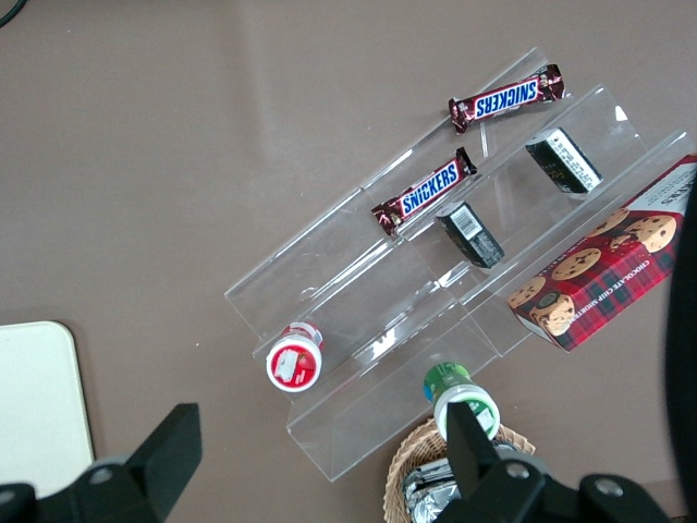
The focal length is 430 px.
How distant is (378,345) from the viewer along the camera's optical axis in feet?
1.78

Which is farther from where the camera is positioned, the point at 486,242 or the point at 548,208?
the point at 548,208

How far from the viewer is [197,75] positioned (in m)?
0.57

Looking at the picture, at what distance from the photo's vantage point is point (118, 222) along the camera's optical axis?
580 mm

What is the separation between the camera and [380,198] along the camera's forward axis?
0.58m

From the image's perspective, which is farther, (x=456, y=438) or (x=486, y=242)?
(x=486, y=242)

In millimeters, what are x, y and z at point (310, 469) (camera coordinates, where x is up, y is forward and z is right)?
(-302, 622, -63)

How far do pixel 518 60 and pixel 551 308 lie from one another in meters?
0.37

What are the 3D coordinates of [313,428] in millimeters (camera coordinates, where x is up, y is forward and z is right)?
(-201, 509, -50)

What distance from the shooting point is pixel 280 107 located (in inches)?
22.52

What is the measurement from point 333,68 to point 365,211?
192 millimetres

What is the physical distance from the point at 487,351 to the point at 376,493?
0.31 meters

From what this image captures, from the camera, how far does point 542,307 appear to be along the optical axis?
38.3 cm

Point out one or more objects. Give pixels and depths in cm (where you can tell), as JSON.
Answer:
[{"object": "stepped stand", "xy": [457, 283]}, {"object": "cookie box", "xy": [604, 272], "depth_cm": 36.7}]

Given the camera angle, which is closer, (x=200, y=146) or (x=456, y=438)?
(x=456, y=438)

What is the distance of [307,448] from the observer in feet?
1.67

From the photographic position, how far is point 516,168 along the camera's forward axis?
0.58 meters

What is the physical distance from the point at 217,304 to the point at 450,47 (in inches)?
18.24
